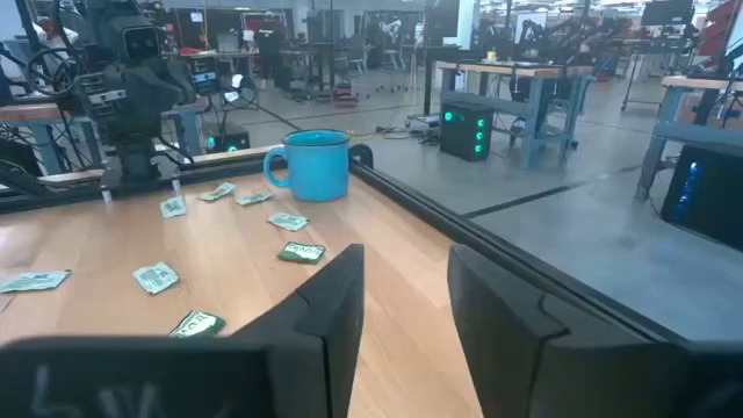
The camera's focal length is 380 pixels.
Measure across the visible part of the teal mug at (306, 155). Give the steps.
Actual size ≈ 12.4 cm
Endpoints: (306, 130), (306, 200)
Apparent size = 200 - 130 = 70 px
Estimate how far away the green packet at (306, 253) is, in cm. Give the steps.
Actual size ≈ 5.0 cm
Endpoints: (282, 250), (321, 255)
Apparent size = √((321 - 282)² + (255 - 250)²) = 39 px
Distance from the camera = focal length × actual size / apparent size = 380 × 5.0 / 39 = 48.7 cm
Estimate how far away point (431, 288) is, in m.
0.40
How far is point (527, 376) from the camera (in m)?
0.07
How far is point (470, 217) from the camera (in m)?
2.53
